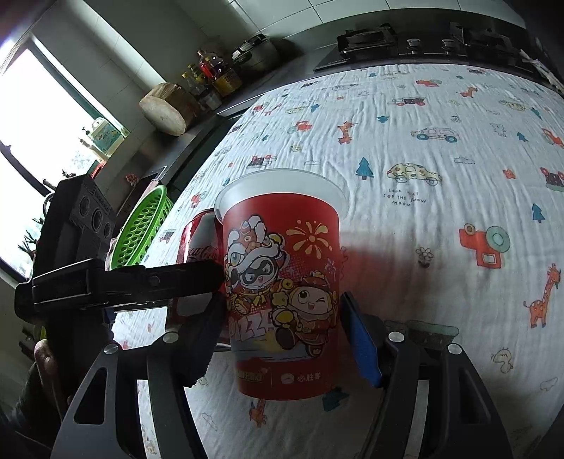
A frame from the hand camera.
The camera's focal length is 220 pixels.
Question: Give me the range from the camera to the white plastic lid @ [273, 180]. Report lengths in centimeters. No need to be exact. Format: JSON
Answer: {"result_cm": 11}

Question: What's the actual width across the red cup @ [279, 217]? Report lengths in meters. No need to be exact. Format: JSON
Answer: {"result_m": 0.06}

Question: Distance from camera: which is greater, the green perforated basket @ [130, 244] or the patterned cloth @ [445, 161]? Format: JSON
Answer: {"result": "green perforated basket"}

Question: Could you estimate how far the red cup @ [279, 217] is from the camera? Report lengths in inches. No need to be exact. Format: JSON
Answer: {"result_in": 4}

